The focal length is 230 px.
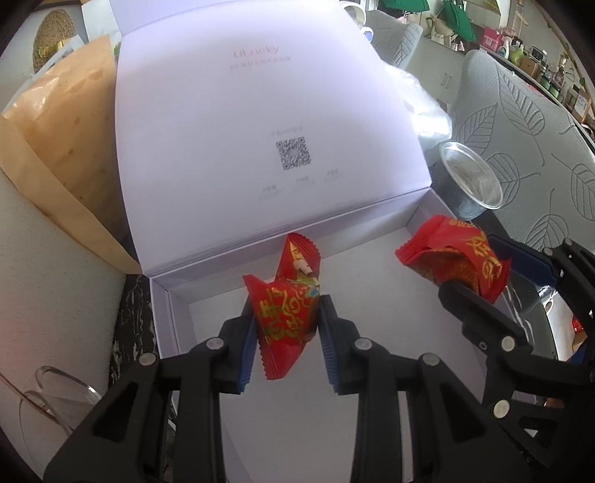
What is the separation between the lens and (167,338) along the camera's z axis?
11.0 centimetres

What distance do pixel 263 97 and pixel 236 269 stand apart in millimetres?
116

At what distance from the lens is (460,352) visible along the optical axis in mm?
137

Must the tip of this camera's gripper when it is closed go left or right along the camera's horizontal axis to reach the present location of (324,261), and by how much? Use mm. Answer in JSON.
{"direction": "right", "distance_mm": 29}

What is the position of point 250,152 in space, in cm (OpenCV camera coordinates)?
(-2.3, -5.2, 12.8)

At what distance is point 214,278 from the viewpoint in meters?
0.148

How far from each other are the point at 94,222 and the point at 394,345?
238 mm

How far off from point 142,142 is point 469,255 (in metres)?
0.192

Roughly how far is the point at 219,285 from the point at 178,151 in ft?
0.315

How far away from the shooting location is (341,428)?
11.7 centimetres

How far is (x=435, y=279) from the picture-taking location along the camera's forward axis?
10.2 cm

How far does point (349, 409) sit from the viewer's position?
4.91 inches

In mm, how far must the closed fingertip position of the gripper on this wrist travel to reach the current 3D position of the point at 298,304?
36

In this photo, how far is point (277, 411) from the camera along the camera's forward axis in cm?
12.5

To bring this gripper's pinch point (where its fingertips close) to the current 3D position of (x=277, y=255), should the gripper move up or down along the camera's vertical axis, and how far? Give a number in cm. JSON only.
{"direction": "up", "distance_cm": 2.4}

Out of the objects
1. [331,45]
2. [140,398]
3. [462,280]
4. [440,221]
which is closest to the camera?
[140,398]

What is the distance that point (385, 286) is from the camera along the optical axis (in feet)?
0.566

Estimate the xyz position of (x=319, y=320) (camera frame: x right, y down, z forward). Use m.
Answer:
(0.014, 0.038, 0.101)

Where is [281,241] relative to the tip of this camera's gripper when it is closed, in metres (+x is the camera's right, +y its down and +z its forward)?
(-0.005, -0.034, 0.011)

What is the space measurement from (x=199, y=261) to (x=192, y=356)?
69mm

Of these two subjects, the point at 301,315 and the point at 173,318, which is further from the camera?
the point at 173,318

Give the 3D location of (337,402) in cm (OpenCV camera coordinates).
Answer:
(3.3, 11.5, 12.8)

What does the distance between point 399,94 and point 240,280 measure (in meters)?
0.201

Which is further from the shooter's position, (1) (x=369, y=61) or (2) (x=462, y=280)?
(1) (x=369, y=61)

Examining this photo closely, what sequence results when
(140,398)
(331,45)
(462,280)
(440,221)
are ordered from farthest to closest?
(331,45), (440,221), (462,280), (140,398)

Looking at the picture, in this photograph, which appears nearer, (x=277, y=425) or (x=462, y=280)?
(x=462, y=280)

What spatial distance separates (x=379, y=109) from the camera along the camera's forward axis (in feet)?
0.475
